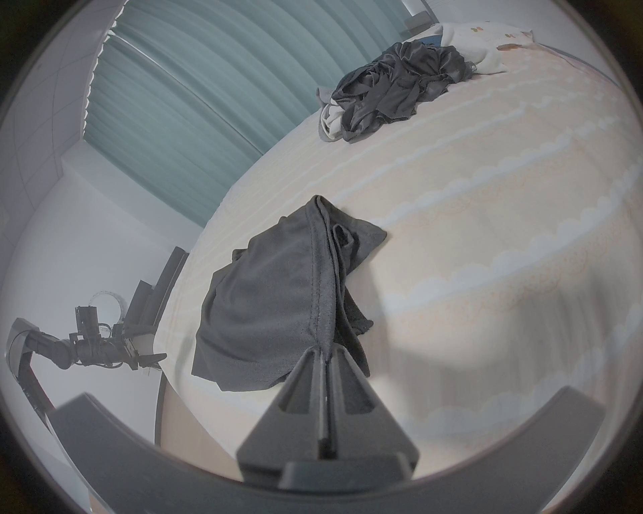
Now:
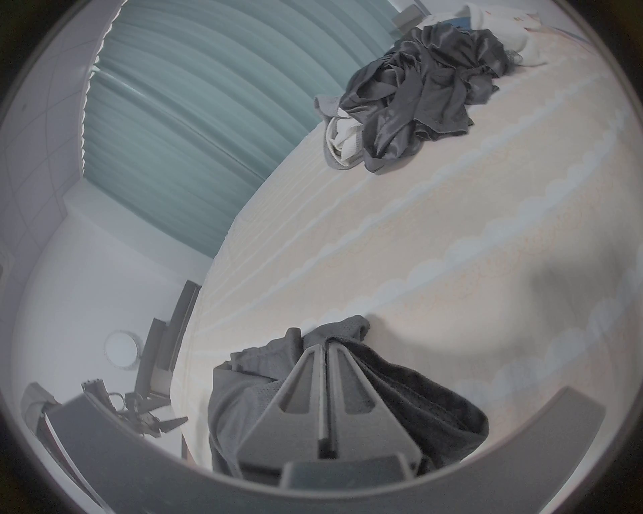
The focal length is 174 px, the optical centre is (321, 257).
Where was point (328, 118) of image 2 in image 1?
[324, 104]
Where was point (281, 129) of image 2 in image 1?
[285, 108]
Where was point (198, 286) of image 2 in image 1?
[186, 253]
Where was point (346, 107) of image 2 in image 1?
[335, 98]
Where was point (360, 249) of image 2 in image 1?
[330, 180]
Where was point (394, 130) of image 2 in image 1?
[362, 115]
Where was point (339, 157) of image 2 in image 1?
[328, 132]
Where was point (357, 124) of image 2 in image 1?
[341, 110]
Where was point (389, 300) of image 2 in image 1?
[340, 197]
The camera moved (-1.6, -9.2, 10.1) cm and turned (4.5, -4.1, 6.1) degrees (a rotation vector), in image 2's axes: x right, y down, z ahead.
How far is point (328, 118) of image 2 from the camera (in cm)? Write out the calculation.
Match in image 1: (324, 104)
Lens distortion: too large to triangulate
Estimated depth ≈ 25.1 cm
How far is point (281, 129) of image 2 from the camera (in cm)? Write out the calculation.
Match in image 1: (285, 108)
Lens distortion: too large to triangulate
Estimated depth ≈ 115.5 cm
